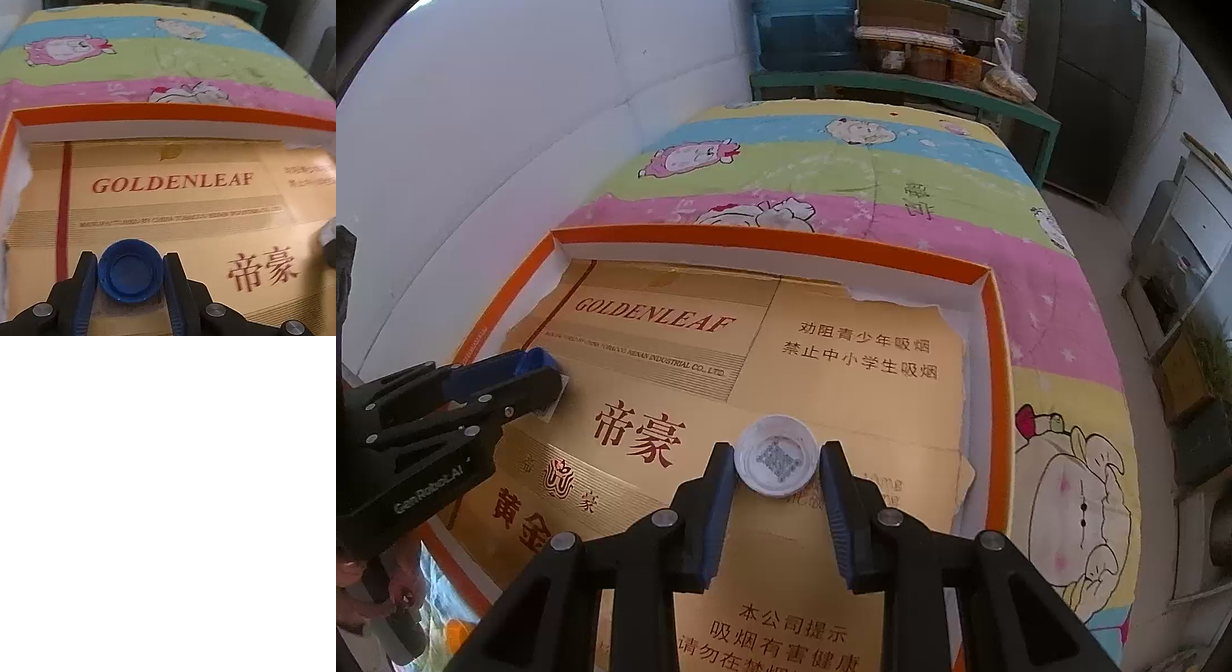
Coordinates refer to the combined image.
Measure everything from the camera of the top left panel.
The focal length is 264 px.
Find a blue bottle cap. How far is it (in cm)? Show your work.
Pixel: (130, 270)
Endpoints: (130, 238), (130, 304)
Span in the image = 304 - 238 = 66 px
True span: about 3.1 cm
Distance = focal length * true span / span in the image = 264 * 3.1 / 66 = 12.4 cm
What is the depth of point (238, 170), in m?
0.184
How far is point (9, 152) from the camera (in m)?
0.155
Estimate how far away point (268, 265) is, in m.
0.136
